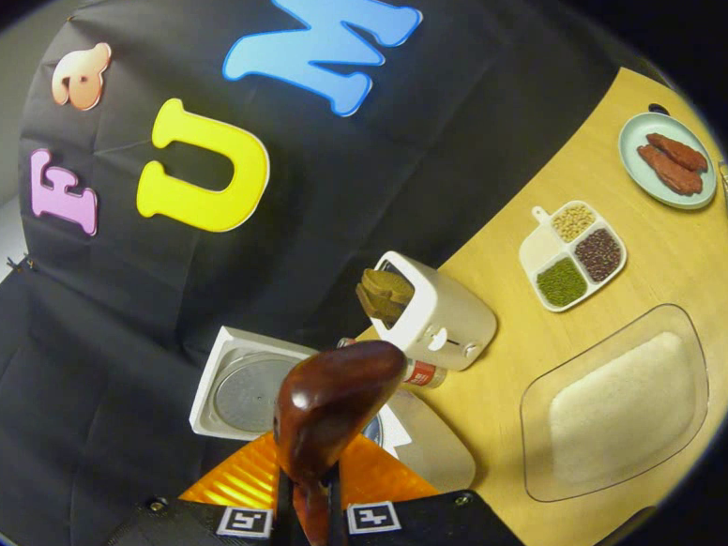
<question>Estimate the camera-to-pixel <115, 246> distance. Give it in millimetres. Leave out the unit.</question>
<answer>593</answer>
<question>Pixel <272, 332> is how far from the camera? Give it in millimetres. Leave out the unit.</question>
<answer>779</answer>
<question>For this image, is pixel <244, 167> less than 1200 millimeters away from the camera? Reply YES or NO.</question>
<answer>YES.</answer>
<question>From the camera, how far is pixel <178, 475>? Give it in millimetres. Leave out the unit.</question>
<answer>567</answer>
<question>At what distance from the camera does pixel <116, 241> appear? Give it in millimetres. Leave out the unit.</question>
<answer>584</answer>
